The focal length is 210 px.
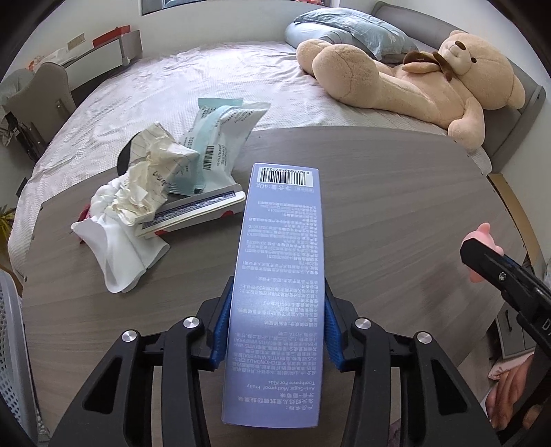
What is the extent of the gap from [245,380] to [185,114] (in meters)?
0.52

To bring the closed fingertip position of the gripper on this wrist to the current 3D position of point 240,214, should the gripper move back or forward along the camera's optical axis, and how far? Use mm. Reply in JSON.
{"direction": "forward", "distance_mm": 37}

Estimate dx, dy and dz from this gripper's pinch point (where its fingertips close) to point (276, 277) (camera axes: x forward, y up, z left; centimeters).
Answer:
(-3.1, 1.4, 0.0)

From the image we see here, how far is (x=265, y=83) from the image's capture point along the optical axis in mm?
530

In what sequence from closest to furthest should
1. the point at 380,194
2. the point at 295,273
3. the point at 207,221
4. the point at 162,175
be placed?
the point at 295,273 < the point at 162,175 < the point at 207,221 < the point at 380,194

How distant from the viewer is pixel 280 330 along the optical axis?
8.7 centimetres

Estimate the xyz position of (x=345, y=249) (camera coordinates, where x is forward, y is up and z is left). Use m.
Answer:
(0.159, -0.011, -0.054)

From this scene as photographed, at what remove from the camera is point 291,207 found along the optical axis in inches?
4.67

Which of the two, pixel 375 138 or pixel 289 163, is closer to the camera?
pixel 289 163

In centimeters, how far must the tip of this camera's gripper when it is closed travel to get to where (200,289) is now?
5.2

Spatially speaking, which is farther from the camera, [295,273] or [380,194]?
[380,194]

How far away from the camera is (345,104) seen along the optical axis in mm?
503

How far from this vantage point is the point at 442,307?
0.14 meters

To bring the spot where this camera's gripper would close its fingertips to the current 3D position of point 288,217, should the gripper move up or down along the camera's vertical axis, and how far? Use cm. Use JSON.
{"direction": "up", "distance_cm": 4.4}

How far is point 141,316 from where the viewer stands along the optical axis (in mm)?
119

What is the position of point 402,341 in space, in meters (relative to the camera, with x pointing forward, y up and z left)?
(0.070, -0.045, -0.053)

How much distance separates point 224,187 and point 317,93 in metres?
0.56

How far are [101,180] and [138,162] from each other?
95mm

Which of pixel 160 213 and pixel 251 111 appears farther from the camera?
pixel 251 111

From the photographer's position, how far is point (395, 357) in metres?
0.06

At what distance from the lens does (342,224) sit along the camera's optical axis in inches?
6.71

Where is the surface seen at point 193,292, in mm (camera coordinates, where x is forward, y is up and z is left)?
(133, -39, 57)

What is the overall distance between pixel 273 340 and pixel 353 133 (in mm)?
262

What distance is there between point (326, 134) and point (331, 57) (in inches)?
13.90

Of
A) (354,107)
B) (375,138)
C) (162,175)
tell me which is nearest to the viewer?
(162,175)

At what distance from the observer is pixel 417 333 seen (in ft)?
0.21

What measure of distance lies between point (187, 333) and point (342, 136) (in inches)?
10.27
